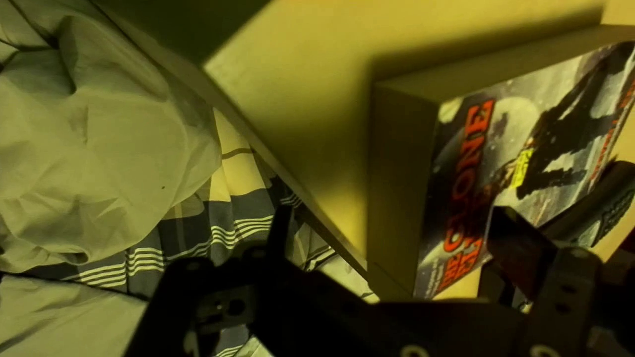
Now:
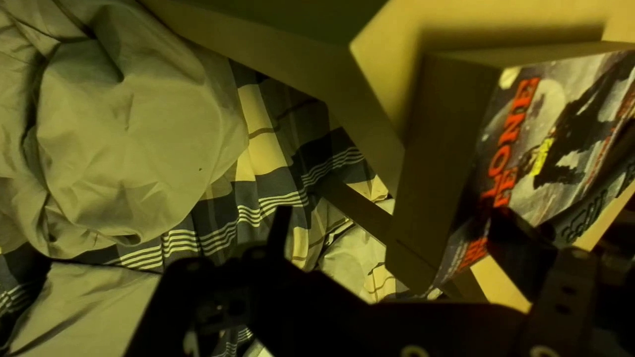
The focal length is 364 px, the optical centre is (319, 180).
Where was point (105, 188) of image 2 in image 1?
[58, 201]
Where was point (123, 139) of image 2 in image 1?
[81, 152]
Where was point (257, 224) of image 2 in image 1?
[231, 246]
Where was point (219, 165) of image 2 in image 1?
[187, 184]
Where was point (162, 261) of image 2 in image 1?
[126, 279]
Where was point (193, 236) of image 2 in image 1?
[160, 255]
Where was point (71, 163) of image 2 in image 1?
[21, 174]
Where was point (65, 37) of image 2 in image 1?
[26, 46]
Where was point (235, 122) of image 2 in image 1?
[204, 142]
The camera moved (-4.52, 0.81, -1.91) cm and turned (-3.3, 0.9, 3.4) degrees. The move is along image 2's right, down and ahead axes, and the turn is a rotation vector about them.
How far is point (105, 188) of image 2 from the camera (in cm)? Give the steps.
Match in image 1: (58, 201)
Lens distortion: small
With the camera's turn undone = (58, 201) rotated by (3.3, -0.9, -3.4) degrees = (51, 196)
Parallax in x = 51 - 105 = -54 px
Pixels from centre = 51 - 319 = -268 px
Depth = (focal length * move right - pixels from centre * move ahead) / parallax = (364 * (-4.52) - (-268) * (-1.91)) / (-54) = (-1645.28 - 511.88) / (-54) = -2157.16 / (-54) = 39.9 cm
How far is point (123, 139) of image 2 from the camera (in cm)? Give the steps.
Match in image 1: (81, 152)
Lens distortion: small
With the camera's turn undone = (81, 152) rotated by (3.3, -0.9, -3.4) degrees = (70, 145)
Parallax in x = 70 - 123 = -53 px
Pixels from centre = 70 - 319 = -249 px
Depth = (focal length * move right - pixels from centre * move ahead) / parallax = (364 * (-4.52) - (-249) * (-1.91)) / (-53) = (-1645.28 - 475.59) / (-53) = -2120.87 / (-53) = 40.0 cm
